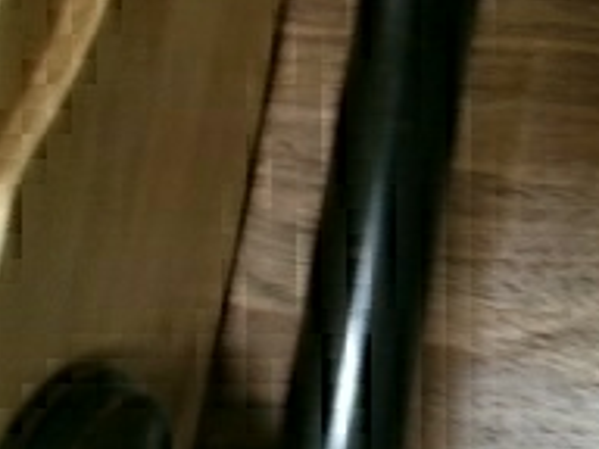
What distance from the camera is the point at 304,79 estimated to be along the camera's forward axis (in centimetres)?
23.0

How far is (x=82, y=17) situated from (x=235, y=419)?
4.27 inches

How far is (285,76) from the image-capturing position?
0.231 meters

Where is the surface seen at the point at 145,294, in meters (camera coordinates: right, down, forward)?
(-0.028, 0.013, 0.185)

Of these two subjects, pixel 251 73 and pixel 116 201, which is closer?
pixel 116 201

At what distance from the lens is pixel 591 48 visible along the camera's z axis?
0.212 m

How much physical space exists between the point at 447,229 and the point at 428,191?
0.069 m

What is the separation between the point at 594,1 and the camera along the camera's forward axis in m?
0.213

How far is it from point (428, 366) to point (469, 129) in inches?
2.16

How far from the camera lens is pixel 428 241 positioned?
151 mm

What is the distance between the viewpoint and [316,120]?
0.749 feet

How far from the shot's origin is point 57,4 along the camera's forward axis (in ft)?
0.487

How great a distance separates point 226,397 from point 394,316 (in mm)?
88

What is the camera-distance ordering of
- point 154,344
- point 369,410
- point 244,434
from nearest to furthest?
point 369,410, point 154,344, point 244,434

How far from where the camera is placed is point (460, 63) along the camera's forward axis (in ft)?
0.499

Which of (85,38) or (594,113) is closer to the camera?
(85,38)

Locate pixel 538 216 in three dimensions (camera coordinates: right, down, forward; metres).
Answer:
(0.053, -0.002, 0.212)

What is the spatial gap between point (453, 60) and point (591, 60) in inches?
2.94

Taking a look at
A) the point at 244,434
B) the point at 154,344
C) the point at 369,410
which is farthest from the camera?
the point at 244,434

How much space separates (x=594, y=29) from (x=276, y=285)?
0.310 feet

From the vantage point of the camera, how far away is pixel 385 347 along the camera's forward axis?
0.487ft

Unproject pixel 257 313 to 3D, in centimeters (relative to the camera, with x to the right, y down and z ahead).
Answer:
(-1.0, 2.1, 22.8)

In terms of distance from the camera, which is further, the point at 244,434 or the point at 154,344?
the point at 244,434
